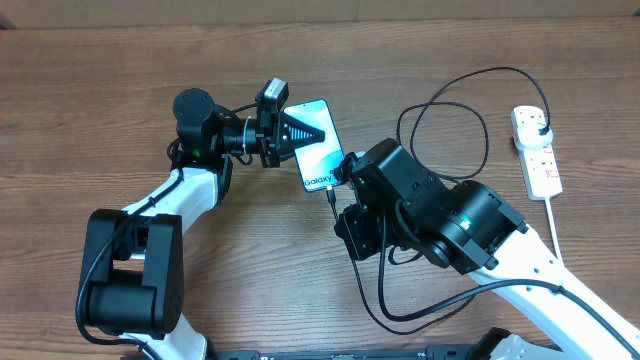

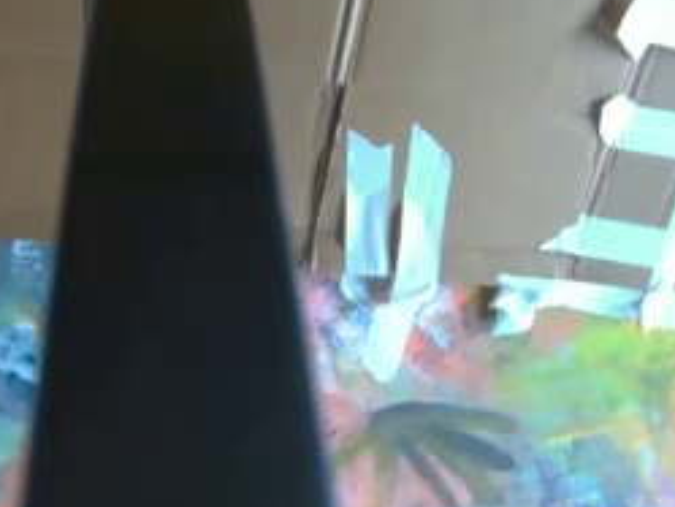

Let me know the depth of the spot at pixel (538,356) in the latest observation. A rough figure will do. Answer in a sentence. Seen from the camera, the spot at pixel (538,356) in the latest observation lies at a depth of 115 cm.
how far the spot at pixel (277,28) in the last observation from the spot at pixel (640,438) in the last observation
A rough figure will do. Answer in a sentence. A string stretched from the spot at pixel (277,28) in the last observation to the spot at pixel (640,438) in the last observation would measure 73 cm.
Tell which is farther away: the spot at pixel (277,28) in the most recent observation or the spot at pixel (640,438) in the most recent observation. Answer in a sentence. Measured from the camera, the farther of the spot at pixel (277,28) in the most recent observation and the spot at pixel (640,438) in the most recent observation is the spot at pixel (640,438) in the most recent observation.
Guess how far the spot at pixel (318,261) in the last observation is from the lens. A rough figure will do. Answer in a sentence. The spot at pixel (318,261) in the last observation appears at a camera distance of 104 cm.
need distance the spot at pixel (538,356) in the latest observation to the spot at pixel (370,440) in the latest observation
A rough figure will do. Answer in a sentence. The real-world distance between the spot at pixel (538,356) in the latest observation and the spot at pixel (370,440) in the latest observation is approximately 23 cm.
